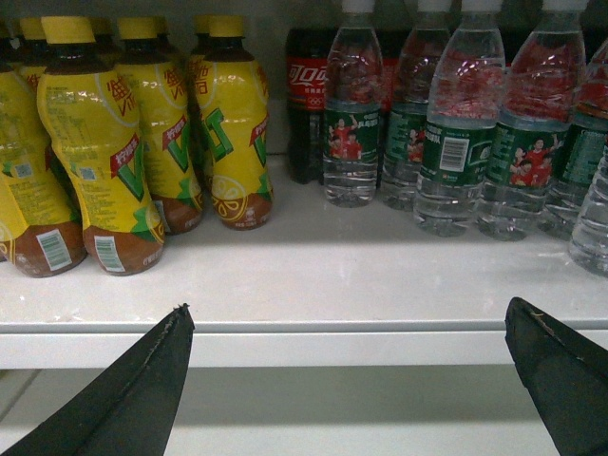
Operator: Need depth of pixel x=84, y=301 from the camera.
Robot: roughly 12.4 in
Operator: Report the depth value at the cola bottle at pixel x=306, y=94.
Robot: roughly 17.8 in
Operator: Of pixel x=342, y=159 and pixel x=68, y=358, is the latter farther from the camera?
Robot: no
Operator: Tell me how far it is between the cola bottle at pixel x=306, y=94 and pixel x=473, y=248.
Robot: roughly 10.1 in
